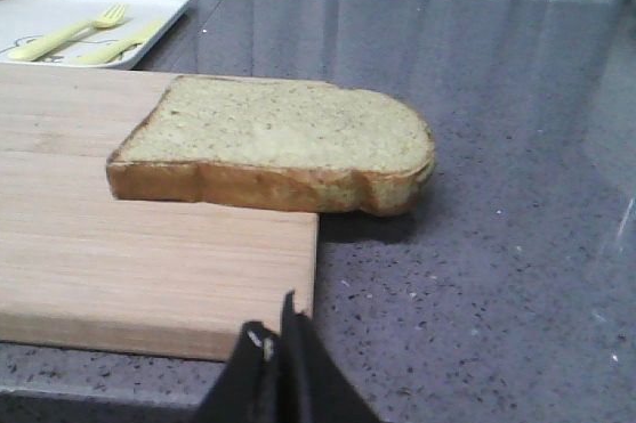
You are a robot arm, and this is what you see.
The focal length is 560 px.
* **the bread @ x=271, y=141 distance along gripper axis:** 0.161 metres
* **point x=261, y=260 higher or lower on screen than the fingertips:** higher
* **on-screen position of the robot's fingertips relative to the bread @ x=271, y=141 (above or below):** below
